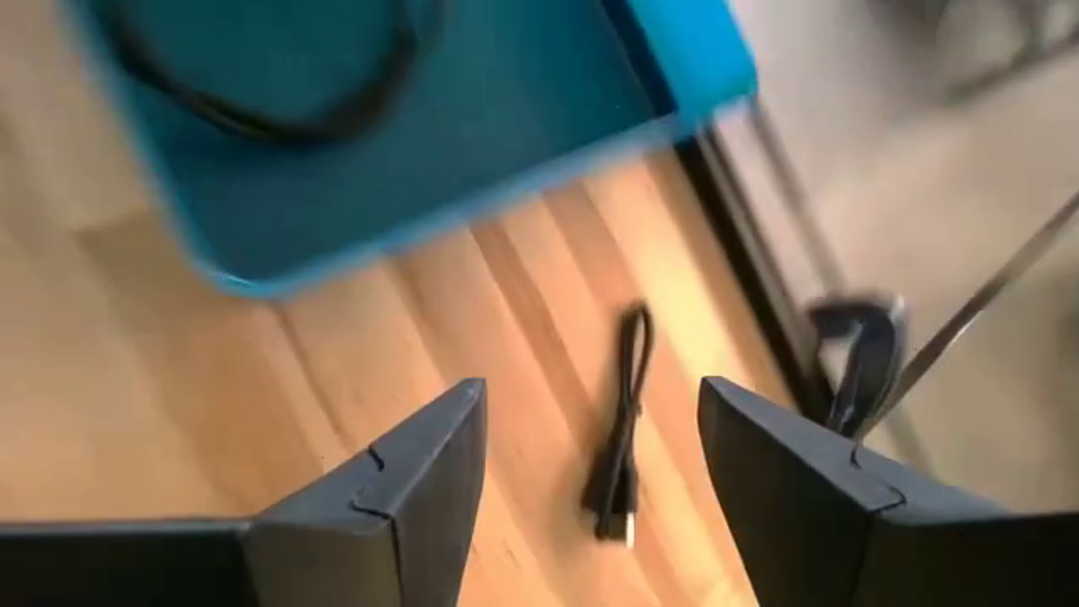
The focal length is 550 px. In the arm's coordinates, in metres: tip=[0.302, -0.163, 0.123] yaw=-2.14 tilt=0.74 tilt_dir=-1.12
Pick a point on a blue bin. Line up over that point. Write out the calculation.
Blue bin: at (560, 83)
Spot straight below the gripper: (435, 421)
Gap right in the picture ≈ 0.053 m
Gap up in the picture ≈ 0.174 m
Picture right, in the arm's axes = (cos(yaw), sin(yaw)) = (cos(-2.14), sin(-2.14)) = (-0.539, -0.842)
Picture up, in the arm's axes = (-sin(yaw), cos(yaw)) = (0.842, -0.539)
Move = gap right × picture right + gap up × picture up = 0.053 × (-0.539, -0.842) + 0.174 × (0.842, -0.539) = (0.118, -0.138) m
Goal = tip + move = (0.302, -0.163) + (0.118, -0.138) = (0.420, -0.301) m
Distance to move = √(0.118² + (-0.138)²) = 0.182 m
Lined up to begin with (within 0.02 m)? 0.182 ≥ 0.02, so no
